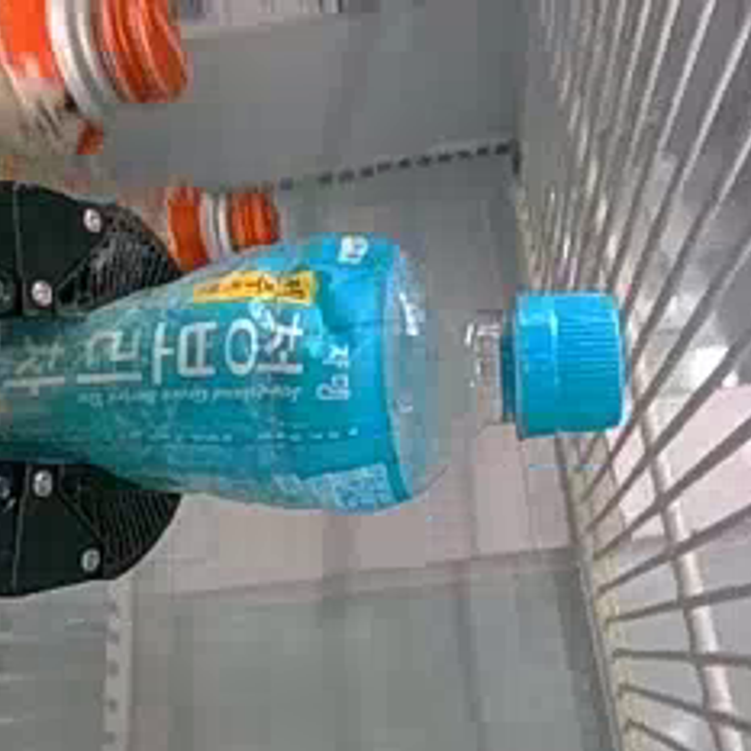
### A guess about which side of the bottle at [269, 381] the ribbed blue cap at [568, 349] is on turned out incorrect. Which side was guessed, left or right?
left

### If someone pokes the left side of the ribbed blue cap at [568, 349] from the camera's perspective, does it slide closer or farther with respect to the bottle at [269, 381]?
farther

